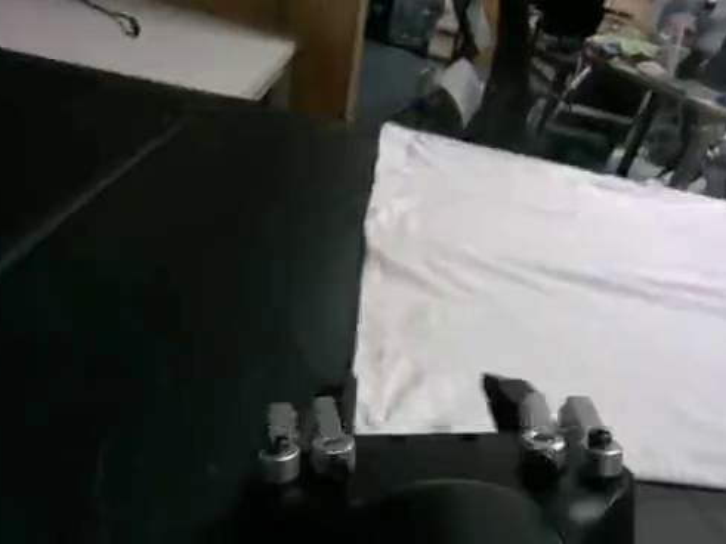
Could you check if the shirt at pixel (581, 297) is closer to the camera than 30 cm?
nope
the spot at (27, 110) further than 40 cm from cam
yep
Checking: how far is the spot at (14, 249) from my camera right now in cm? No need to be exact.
31
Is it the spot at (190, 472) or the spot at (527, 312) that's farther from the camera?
spot at (527, 312)
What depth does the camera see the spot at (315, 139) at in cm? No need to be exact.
55
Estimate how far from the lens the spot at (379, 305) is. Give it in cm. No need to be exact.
33
